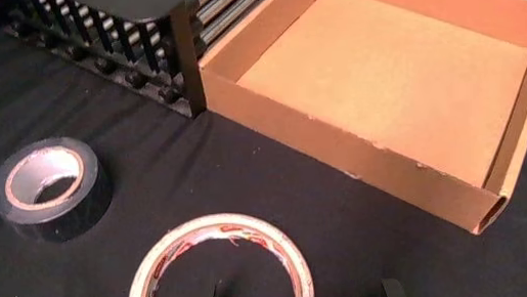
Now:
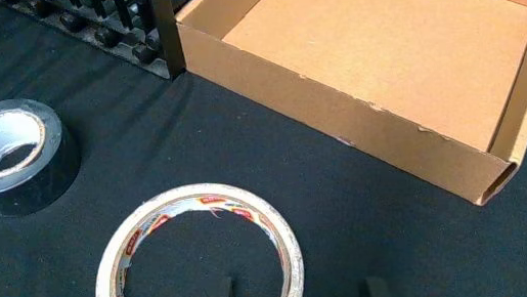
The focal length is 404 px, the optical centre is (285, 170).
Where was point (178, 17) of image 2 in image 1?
[201, 64]
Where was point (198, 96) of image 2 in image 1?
[217, 133]
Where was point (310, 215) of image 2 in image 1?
[319, 243]
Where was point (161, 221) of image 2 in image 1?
[184, 248]
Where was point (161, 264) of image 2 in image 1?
[184, 287]
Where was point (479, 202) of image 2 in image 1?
[476, 231]
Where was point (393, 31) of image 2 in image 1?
[396, 70]
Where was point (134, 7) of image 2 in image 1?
[160, 52]
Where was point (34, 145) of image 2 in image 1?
[73, 179]
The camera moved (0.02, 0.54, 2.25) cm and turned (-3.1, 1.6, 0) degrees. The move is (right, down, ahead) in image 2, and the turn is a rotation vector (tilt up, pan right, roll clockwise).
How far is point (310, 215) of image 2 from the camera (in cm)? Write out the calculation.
In image 1: (319, 243)
Lens distortion: small
Without the rotation = (319, 243) rotated by (3.1, -1.6, 0) degrees = (307, 221)
Shift in y = 221 − 215 = 6 px, too small to triangulate
Estimated depth ≈ 20.8 cm
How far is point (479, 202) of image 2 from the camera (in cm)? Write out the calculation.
In image 1: (476, 231)
Lens distortion: small
Without the rotation = (476, 231) rotated by (3.1, -1.6, 0) degrees = (461, 208)
Shift in x = 461 − 479 = -18 px
Pixels from centre = 461 − 285 = 176 px
Depth = (focal length × move right − pixels from centre × move ahead) / shift = (404 × 0.02 − 176 × 2.25) / (-18) = (8.08 − 396) / (-18) = -387.92 / (-18) = 21.6 cm
